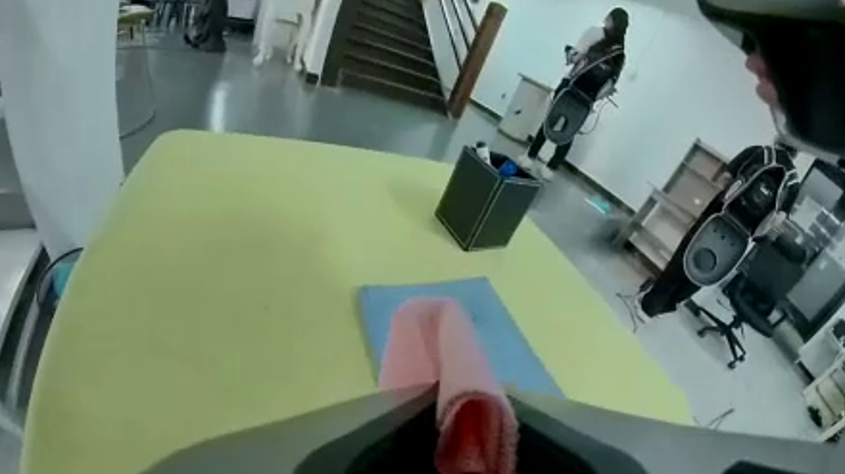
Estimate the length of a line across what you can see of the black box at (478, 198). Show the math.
True size ~ 10.9 cm
Opposite edges: (450, 182), (519, 222)
Apparent size = sqrt((519 - 450)**2 + (222 - 182)**2) = 80 px
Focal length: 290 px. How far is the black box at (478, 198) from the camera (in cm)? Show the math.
Depth = focal length * true size / apparent size = 290 * 10.9 / 80 = 39.5 cm
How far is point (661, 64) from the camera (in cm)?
238.4
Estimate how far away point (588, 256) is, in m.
2.269
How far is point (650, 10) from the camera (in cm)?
234.3
